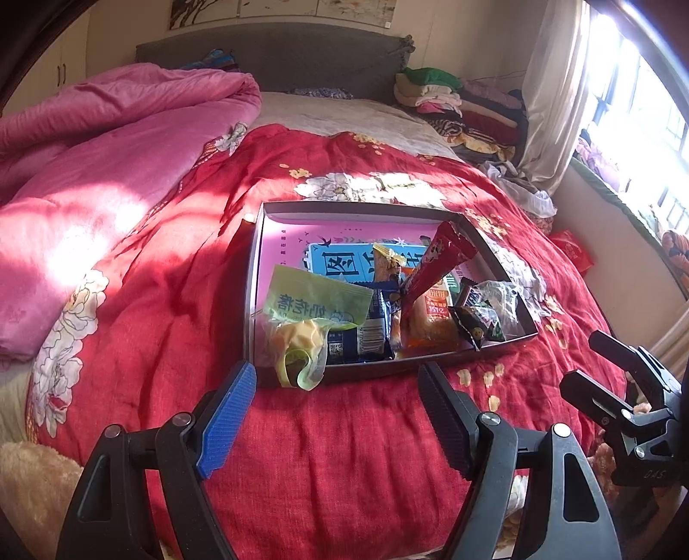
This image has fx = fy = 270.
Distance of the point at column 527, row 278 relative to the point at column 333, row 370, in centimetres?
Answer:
The estimated distance from the point at column 527, row 278 to the point at column 333, row 370 is 34.6 cm.
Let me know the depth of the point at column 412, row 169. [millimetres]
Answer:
The z-distance from the camera to the point at column 412, row 169 is 565 mm.
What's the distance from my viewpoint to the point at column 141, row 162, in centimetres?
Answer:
From where the picture was taken, the point at column 141, row 162 is about 30.6 cm away.
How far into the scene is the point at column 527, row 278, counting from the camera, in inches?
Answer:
The estimated depth of the point at column 527, row 278 from the camera is 13.5 in.
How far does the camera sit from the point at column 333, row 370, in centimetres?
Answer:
Measured from the camera, the point at column 333, row 370 is 19.4 cm away.
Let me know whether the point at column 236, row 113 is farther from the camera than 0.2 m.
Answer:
yes
